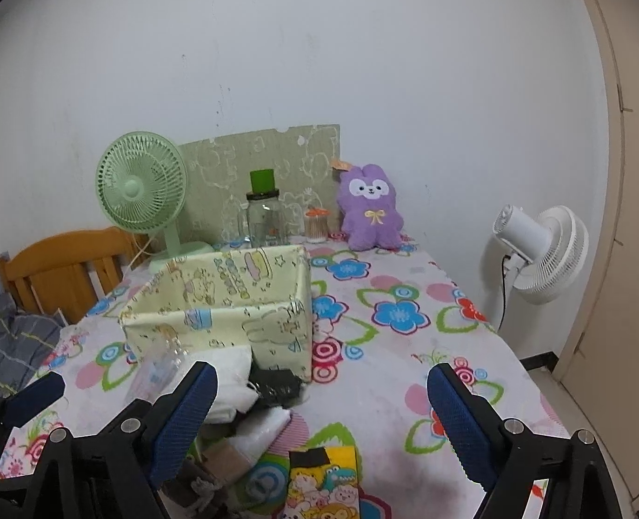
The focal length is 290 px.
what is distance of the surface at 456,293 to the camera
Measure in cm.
42.0 cm
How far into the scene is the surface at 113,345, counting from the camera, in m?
0.343 m
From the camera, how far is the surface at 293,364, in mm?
262 mm
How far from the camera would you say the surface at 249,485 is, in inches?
6.6 in
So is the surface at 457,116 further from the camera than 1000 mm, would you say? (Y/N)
N
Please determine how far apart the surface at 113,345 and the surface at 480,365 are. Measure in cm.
50.6 cm
